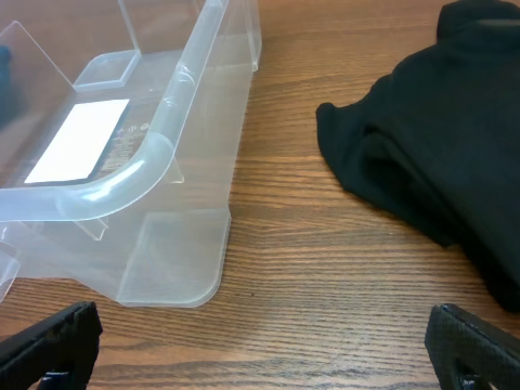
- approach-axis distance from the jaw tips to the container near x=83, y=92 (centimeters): 37.5
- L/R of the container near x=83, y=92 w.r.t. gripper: left
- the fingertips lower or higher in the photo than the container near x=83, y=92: lower
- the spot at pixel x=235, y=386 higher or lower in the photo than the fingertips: lower
